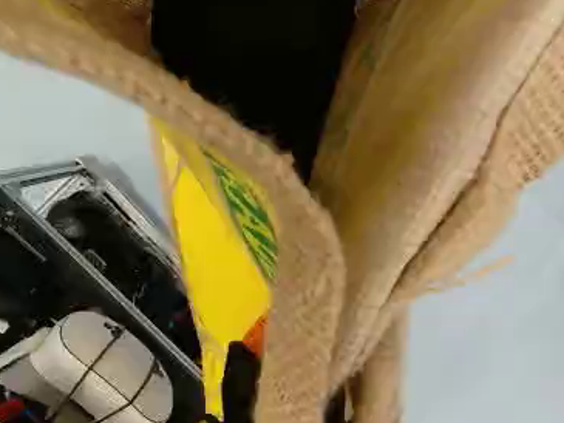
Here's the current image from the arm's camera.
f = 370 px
Tell me which of point 5,383 and point 482,295 sits nearer to the lens.
Answer: Point 5,383
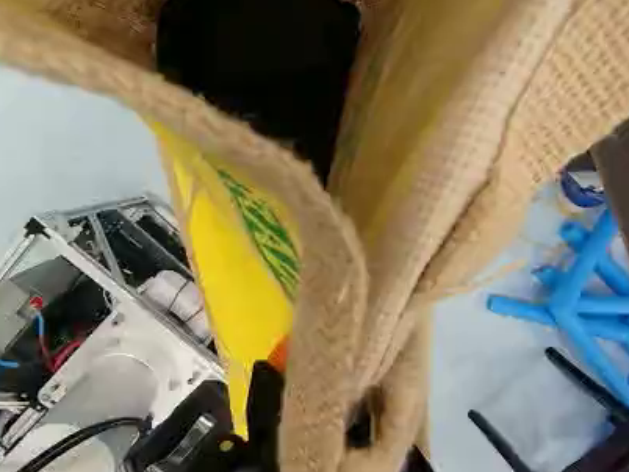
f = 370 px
Tell me which of point 498,416 and point 554,293 sits nearer to the lens.
Answer: Point 554,293
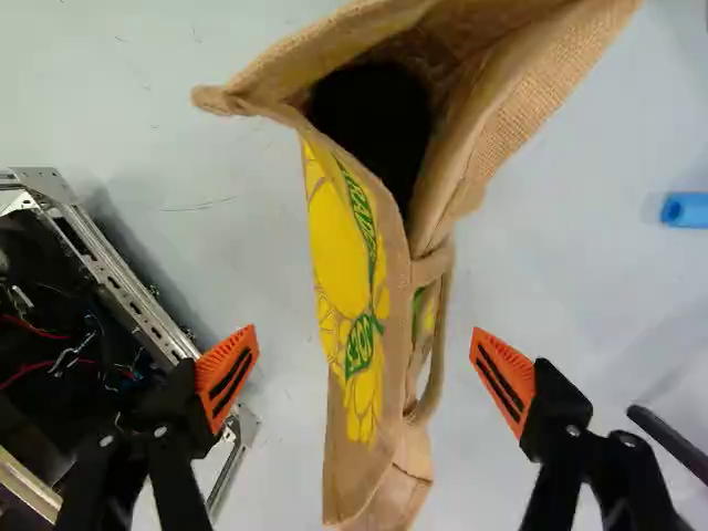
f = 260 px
Tell me which of point 197,157 and point 558,39 sits nearer to the lens.
Answer: Point 558,39
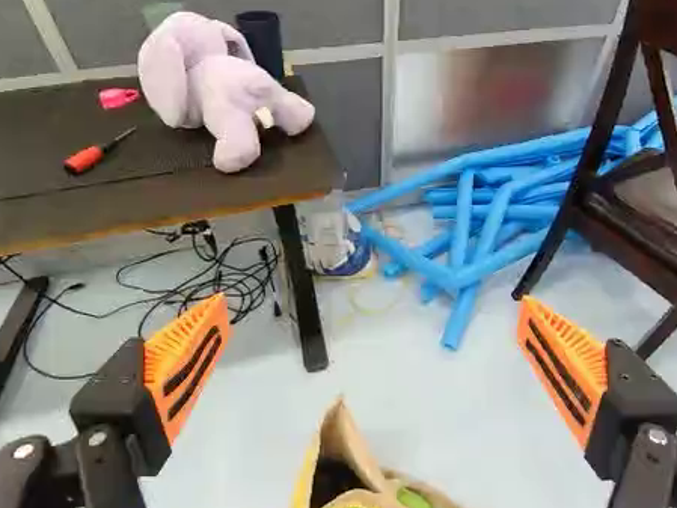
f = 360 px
Tell me which of point 668,457 and point 403,110 sits nearer to the lens.
Answer: Point 668,457
